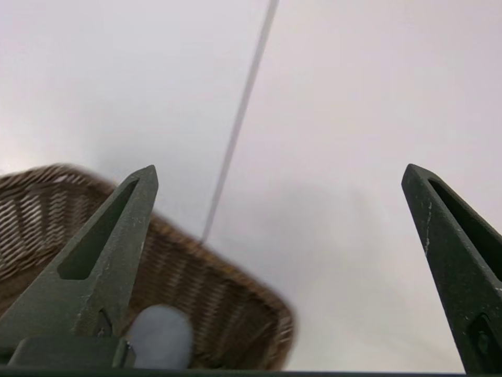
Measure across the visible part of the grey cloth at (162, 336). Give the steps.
Actual span ≈ 5.6 cm
Edge pixels: (126, 335), (193, 338)
Apparent span = √((193 - 126)² + (338 - 335)²) = 67 px
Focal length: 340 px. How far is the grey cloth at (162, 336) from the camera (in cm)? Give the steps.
Depth = focal length · actual span / apparent span = 340 · 5.6 / 67 = 28.4 cm
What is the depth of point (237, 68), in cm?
27.4
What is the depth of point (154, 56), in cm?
31.3
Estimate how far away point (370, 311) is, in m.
0.265
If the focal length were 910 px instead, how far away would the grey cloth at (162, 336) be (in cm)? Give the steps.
Depth = focal length · actual span / apparent span = 910 · 5.6 / 67 = 76.1 cm
